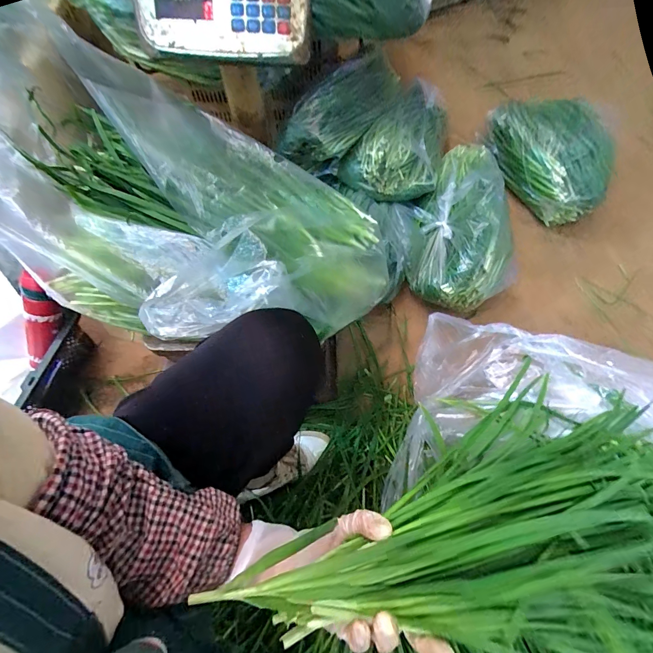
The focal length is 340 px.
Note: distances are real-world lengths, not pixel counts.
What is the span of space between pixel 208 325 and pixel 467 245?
608mm

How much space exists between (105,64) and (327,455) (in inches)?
27.78

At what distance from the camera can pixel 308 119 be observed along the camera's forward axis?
88.3 cm

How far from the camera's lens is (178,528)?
286 millimetres

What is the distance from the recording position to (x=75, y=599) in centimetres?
21.0

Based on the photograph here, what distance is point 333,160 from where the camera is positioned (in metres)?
0.905

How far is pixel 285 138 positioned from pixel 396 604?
1.023 metres

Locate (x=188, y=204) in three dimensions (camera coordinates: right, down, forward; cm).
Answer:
(-19.8, -17.4, 49.0)

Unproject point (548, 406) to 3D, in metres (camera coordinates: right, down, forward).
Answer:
(0.294, 0.106, 0.453)

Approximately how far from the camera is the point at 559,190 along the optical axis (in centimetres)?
85.9

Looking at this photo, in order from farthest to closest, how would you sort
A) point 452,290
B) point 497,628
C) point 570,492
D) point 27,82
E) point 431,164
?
point 431,164 > point 452,290 > point 27,82 > point 570,492 > point 497,628

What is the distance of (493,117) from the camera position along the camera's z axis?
101.4 centimetres

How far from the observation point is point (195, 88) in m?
0.985

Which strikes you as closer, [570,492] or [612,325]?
[570,492]

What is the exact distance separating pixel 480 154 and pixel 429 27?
56.98 inches

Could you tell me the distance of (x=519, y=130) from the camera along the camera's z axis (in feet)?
3.059

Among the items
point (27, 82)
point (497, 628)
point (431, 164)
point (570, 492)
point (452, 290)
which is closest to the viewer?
point (497, 628)

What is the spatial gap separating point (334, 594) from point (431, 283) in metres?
0.637

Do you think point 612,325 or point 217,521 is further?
point 612,325

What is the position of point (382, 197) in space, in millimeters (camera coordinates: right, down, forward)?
(146, -334, 884)

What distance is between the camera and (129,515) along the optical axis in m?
0.281

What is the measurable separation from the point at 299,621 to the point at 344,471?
383 mm

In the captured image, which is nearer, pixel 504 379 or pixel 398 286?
pixel 504 379
